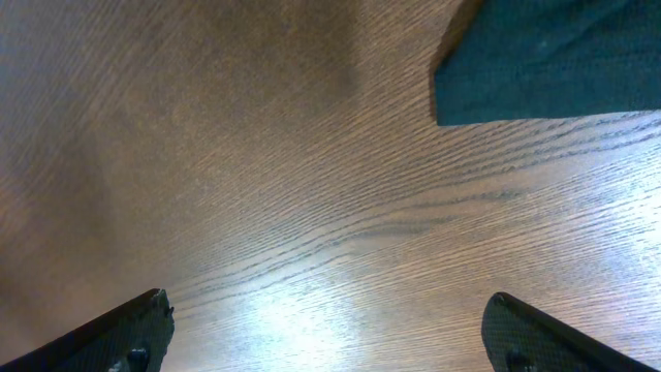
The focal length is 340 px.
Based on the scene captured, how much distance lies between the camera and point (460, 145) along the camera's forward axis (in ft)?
0.541

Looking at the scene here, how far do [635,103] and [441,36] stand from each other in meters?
0.082

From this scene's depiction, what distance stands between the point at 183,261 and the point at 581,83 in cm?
29.1

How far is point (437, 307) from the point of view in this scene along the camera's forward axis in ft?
0.696

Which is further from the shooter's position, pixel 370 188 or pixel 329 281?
pixel 329 281

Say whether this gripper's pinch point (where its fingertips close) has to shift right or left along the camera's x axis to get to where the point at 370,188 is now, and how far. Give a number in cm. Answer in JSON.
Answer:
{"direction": "right", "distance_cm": 2.5}

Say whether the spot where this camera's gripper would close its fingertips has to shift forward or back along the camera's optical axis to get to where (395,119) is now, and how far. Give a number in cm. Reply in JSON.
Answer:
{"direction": "forward", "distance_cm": 7.6}

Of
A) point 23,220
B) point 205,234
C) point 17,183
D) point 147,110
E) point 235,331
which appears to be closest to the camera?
point 147,110

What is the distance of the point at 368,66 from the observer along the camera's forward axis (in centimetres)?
16.4

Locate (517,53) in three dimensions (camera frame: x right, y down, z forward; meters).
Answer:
(0.079, -0.054, 0.137)

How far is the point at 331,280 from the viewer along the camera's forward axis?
234 millimetres

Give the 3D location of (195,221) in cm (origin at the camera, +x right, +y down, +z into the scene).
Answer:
(-10.1, 2.8, 25.6)

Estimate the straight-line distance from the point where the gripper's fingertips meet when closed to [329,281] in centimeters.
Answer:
14.3

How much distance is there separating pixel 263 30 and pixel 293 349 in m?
0.247

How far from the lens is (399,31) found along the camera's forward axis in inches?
6.00

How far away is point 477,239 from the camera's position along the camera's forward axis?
183 millimetres

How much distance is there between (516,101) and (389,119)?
57 mm

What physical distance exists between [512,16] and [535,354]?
0.124 metres

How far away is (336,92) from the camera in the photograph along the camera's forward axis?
175 mm

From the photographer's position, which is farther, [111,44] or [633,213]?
[111,44]

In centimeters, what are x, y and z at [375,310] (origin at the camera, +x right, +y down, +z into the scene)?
(3.3, 8.7, 23.2)

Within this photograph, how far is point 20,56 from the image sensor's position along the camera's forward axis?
0.244 meters

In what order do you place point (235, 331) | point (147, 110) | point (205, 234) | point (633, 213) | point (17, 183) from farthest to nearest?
point (17, 183) > point (235, 331) > point (205, 234) > point (147, 110) > point (633, 213)

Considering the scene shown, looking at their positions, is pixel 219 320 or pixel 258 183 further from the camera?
pixel 219 320

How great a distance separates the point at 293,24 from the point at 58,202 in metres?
0.293

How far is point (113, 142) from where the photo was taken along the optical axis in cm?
25.0

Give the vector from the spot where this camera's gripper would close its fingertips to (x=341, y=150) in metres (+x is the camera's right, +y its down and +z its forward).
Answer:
(0.008, -0.054, 0.093)
